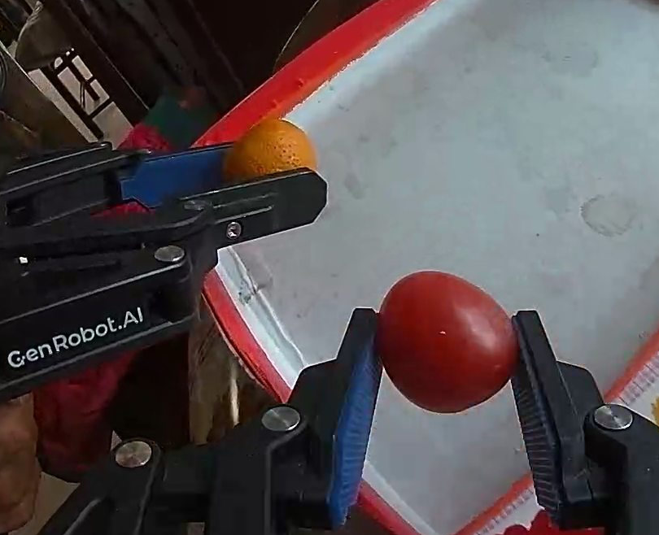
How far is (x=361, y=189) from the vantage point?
0.715 ft

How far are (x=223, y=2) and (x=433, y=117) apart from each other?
3.435ft

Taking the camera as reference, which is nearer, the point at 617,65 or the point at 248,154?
the point at 248,154

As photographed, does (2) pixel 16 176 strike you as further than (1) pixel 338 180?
No

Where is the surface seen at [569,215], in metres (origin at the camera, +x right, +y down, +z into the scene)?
(0.090, -0.018, 0.173)

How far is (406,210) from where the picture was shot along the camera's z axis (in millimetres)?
204

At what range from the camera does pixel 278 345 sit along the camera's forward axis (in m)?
0.198

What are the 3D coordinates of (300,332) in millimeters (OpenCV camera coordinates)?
(-12, 26, 197)

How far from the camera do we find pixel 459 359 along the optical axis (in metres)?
0.103

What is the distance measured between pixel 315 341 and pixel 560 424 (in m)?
0.124

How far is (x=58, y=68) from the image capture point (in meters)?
1.777

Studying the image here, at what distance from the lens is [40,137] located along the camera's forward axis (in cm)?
60.6

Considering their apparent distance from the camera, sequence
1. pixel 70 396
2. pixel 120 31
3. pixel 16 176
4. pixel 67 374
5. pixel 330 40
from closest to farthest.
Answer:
pixel 67 374 → pixel 16 176 → pixel 330 40 → pixel 70 396 → pixel 120 31

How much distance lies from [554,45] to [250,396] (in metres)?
0.218

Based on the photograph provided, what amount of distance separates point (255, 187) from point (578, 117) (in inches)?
5.61

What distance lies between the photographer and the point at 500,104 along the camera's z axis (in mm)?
211

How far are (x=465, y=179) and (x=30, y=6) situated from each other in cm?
199.4

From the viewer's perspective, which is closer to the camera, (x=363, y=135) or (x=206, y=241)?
(x=206, y=241)

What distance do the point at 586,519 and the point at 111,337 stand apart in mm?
94

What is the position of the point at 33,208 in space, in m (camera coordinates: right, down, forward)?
(-0.103, -0.015, 0.150)

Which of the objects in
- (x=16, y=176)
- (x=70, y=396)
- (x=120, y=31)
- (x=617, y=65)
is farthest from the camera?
(x=120, y=31)

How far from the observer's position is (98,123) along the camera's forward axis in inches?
76.12

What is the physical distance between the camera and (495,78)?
0.220 metres
